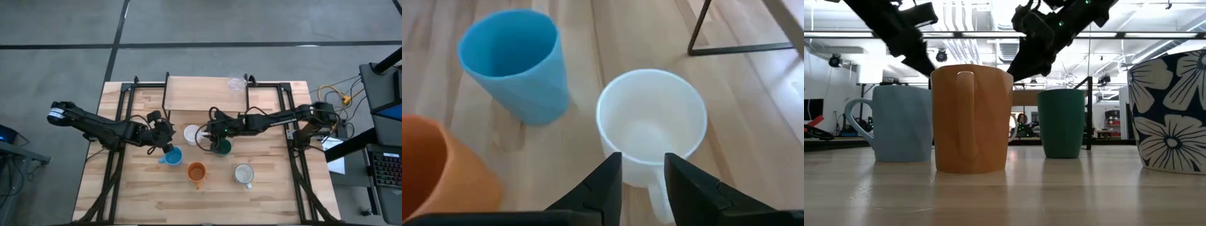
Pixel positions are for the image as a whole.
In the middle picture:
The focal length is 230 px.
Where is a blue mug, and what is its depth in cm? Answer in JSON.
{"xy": [515, 64], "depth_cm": 25.8}
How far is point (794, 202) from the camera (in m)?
0.235
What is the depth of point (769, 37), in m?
0.351
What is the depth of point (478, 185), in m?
0.181
